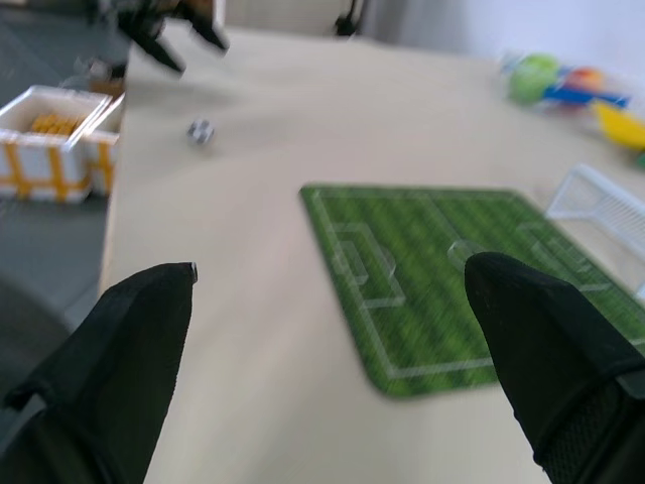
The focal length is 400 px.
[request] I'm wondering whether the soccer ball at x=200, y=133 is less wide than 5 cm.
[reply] Yes
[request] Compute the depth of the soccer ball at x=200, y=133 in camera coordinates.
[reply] Roughly 37.2 cm from the viewpoint.
